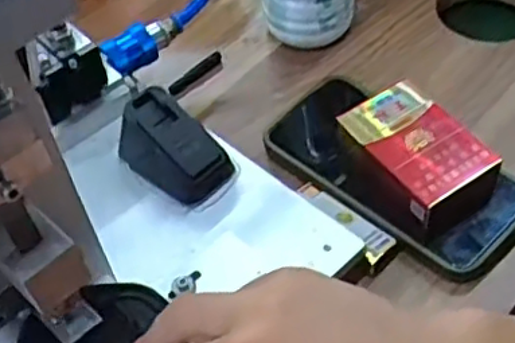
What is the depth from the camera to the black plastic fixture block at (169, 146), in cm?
44.0
